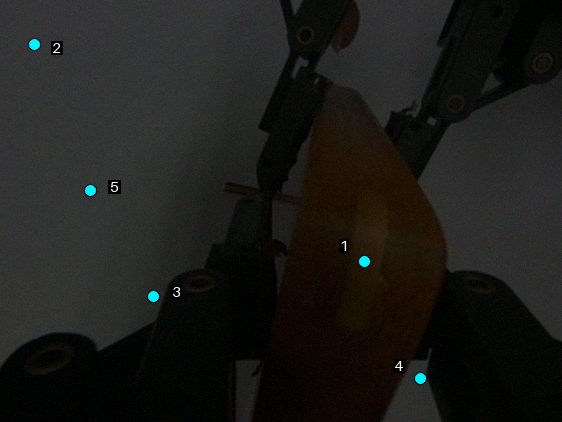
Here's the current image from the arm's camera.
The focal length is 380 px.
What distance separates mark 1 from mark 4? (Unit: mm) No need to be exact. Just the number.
201
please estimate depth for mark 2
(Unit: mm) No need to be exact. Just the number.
319
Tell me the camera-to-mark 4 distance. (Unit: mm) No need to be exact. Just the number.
226
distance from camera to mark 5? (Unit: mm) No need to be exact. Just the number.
273
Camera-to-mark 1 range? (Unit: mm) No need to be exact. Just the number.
61
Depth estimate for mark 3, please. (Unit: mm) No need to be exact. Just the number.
247
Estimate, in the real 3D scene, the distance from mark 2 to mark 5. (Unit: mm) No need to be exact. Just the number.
152
